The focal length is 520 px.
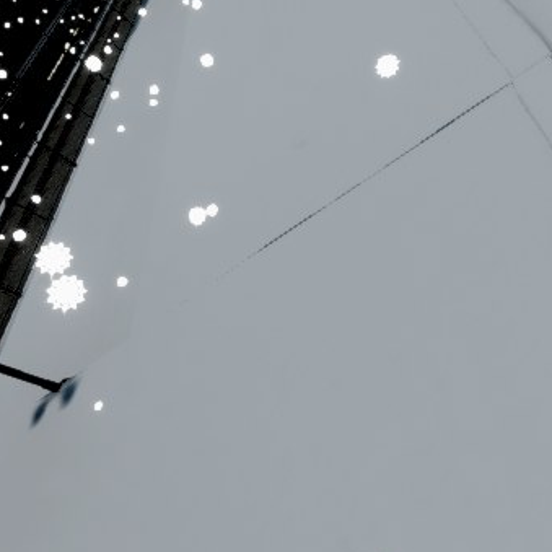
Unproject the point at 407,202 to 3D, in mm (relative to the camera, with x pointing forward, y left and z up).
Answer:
(4101, -1079, 605)

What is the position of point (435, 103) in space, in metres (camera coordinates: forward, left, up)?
(4.37, -1.43, 1.54)

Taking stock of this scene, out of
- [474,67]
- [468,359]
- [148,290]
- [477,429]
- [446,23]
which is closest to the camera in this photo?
[477,429]

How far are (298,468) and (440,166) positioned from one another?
2.46 metres

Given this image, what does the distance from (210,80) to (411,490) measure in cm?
791

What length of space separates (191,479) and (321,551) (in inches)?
59.6

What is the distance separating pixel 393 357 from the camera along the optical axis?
3567mm

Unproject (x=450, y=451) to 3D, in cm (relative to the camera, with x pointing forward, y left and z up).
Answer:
(299, -99, -96)

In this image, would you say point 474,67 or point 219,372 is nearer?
point 474,67

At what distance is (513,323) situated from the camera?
119 inches

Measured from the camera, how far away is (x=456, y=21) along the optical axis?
4.68m

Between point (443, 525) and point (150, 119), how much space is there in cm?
1114

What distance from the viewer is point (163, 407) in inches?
208

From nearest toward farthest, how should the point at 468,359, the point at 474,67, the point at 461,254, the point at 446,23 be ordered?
the point at 468,359, the point at 461,254, the point at 474,67, the point at 446,23

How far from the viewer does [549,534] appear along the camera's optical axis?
247cm

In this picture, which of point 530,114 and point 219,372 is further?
point 219,372

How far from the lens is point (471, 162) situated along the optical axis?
12.4ft

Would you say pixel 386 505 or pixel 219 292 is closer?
pixel 386 505

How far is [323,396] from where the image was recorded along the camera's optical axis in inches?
152

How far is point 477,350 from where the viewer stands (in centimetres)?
312

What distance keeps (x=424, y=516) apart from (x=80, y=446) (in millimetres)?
4299

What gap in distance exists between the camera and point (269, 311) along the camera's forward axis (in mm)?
4753

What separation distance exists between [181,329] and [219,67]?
5.51m
